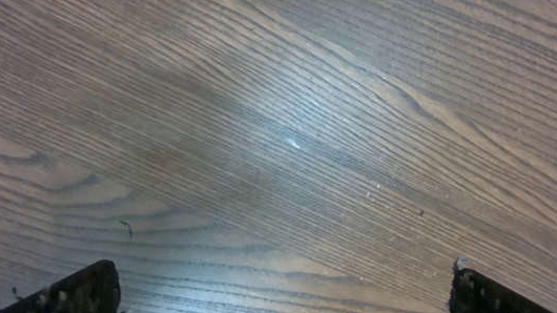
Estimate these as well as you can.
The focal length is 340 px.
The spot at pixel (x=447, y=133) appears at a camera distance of 0.284 metres.
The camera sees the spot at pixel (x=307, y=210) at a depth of 0.274 metres.
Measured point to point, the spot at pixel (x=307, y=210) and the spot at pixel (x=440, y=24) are 0.187 metres apart.
